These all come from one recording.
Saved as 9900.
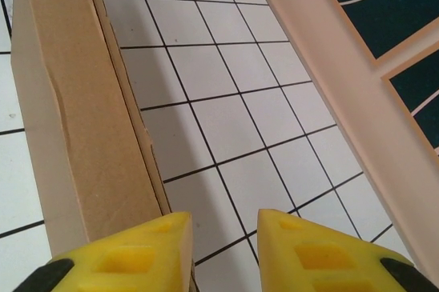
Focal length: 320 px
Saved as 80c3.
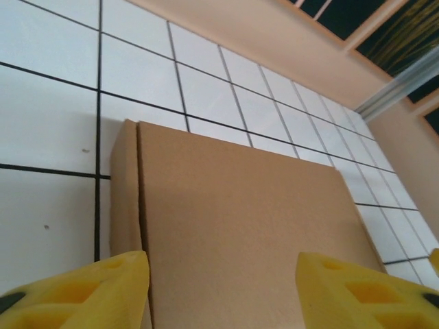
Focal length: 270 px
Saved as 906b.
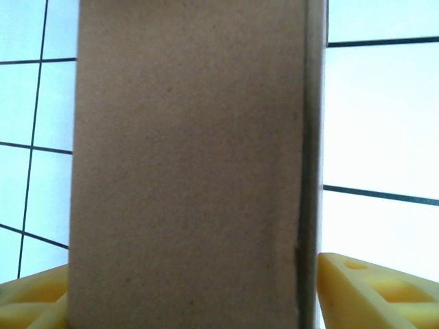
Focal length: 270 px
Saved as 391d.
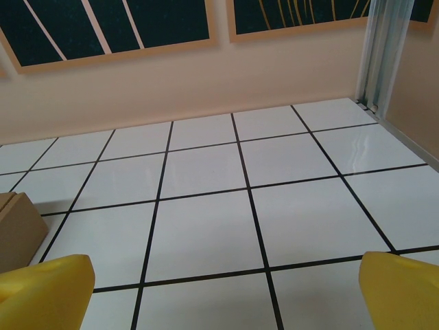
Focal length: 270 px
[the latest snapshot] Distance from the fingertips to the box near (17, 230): 228 mm.
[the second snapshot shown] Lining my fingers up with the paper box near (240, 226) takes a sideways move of 15 mm to the right.
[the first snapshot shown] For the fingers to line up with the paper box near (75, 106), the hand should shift 96 mm to the left.
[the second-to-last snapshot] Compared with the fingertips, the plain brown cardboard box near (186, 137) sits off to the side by 9 mm to the left.
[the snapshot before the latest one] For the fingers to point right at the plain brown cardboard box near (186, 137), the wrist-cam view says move up.
